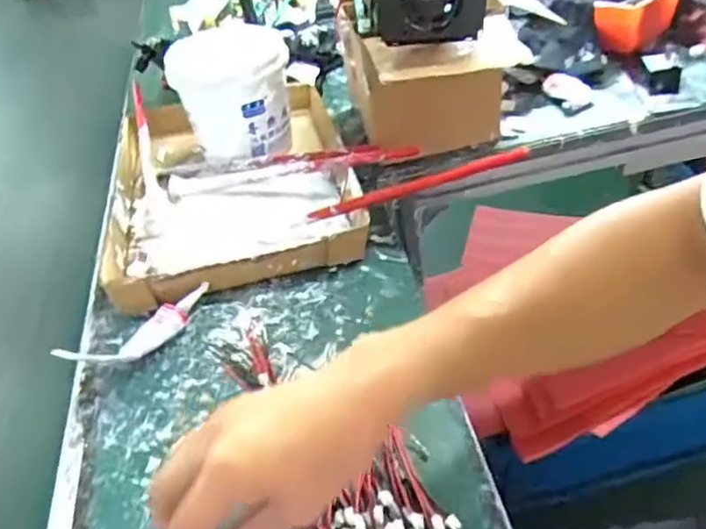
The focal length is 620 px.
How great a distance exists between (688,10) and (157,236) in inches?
26.93

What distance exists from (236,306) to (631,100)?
0.518 metres

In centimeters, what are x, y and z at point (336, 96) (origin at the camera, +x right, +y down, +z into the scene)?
(-2.1, -22.1, 80.9)

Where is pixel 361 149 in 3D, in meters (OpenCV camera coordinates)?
(0.008, -0.115, 0.615)

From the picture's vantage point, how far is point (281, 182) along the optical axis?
656 mm

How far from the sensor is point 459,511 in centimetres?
38.8

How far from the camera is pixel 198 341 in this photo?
0.516 m

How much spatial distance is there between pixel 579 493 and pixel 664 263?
886 mm

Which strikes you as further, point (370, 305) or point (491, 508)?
point (370, 305)

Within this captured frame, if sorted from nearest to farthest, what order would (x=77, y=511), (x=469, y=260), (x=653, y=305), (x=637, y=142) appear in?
1. (x=653, y=305)
2. (x=77, y=511)
3. (x=637, y=142)
4. (x=469, y=260)

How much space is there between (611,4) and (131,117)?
1.948 feet

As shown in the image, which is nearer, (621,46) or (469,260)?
(621,46)

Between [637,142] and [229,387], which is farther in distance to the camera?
[637,142]

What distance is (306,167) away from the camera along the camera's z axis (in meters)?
0.632

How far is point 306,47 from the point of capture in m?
0.836

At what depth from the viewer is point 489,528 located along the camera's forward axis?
380mm

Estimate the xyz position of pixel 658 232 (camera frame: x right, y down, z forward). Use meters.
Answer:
(0.181, -0.019, 0.362)

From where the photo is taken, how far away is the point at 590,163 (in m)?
0.701

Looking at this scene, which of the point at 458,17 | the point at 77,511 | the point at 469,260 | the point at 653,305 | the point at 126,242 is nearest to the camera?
the point at 653,305

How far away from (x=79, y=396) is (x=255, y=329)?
0.470ft

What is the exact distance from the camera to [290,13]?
3.153 ft

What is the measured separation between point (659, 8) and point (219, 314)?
2.048 ft

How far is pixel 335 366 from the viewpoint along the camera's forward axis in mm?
333
